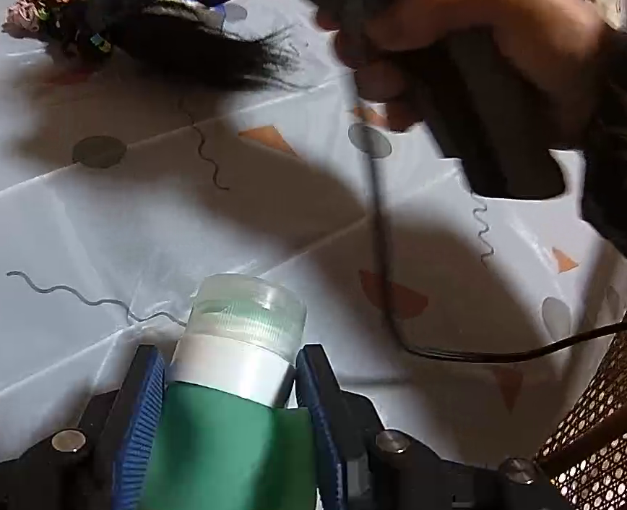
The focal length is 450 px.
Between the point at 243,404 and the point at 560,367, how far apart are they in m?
0.219

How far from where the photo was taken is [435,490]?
0.065 m

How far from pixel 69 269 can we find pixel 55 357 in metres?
0.040

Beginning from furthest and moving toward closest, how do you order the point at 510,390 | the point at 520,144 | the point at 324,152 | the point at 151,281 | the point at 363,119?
1. the point at 363,119
2. the point at 324,152
3. the point at 510,390
4. the point at 151,281
5. the point at 520,144

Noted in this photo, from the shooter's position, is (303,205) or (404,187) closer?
(303,205)

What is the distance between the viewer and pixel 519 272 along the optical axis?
264 millimetres

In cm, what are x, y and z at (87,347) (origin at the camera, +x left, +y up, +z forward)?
(8.6, -3.7, 15.2)

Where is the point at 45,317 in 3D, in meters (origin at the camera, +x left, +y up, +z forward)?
(0.105, -0.026, 0.151)

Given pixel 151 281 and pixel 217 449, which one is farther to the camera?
pixel 151 281

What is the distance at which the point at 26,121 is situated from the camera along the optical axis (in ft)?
0.652

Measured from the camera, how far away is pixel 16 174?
0.180 meters

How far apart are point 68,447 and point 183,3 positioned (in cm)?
27.3

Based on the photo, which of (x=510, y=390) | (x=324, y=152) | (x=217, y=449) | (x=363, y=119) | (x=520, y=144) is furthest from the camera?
(x=363, y=119)

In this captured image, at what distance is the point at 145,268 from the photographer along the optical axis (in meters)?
0.180

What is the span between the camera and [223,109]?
25.5cm

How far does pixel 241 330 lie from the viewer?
114mm

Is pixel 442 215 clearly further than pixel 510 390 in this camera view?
Yes

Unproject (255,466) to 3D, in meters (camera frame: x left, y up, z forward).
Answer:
(0.012, -0.050, 0.095)

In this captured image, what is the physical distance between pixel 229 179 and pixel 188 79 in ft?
0.288

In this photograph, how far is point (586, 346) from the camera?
256 millimetres

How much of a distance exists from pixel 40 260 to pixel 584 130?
22.3 centimetres

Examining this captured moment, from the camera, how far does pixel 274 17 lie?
13.35 inches

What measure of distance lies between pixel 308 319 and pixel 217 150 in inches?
4.18
